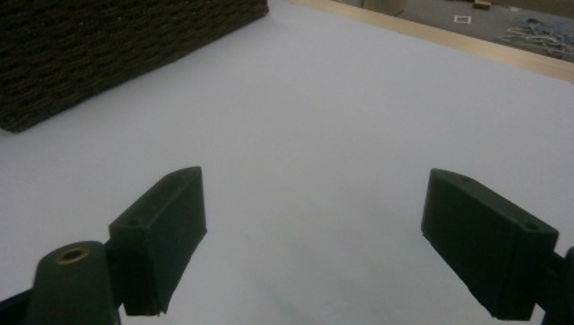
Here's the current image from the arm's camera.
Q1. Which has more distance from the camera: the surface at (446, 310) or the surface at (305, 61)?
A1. The surface at (305, 61).

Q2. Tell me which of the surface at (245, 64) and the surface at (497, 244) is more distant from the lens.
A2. The surface at (245, 64).

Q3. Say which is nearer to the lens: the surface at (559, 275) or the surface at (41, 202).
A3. The surface at (559, 275).

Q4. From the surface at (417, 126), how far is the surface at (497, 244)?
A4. About 21.9 cm.

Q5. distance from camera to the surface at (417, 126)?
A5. About 27.2 cm.

